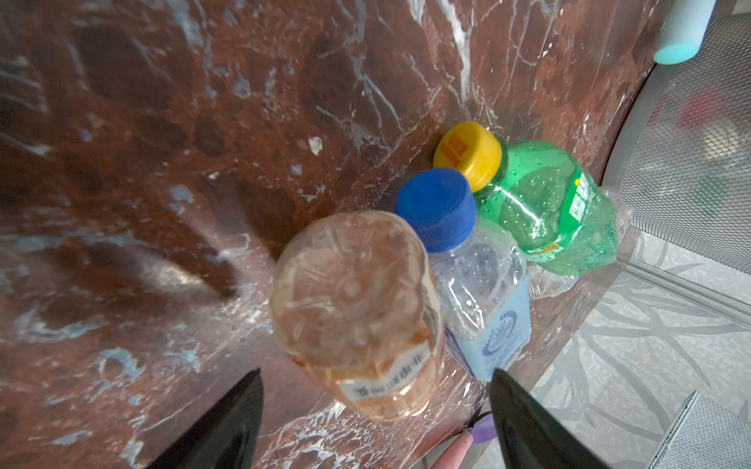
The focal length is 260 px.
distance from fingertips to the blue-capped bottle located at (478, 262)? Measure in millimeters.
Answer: Something like 65 mm.
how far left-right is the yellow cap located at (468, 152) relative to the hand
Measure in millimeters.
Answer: Best guess: 44 mm right.
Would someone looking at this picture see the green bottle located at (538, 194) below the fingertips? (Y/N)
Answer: N.
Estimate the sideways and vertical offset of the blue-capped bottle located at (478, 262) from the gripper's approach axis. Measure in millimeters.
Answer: It's 48 mm right and 24 mm up.
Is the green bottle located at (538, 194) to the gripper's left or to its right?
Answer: Confirmed: right.
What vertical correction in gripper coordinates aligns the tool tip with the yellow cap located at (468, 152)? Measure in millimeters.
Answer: Move the gripper 65 mm up.
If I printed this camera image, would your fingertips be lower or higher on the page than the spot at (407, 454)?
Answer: The fingertips are higher in the camera image.
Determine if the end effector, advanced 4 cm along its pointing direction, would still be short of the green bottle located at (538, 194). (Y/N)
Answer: Y
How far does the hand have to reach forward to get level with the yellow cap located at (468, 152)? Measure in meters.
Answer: Still 0.060 m.
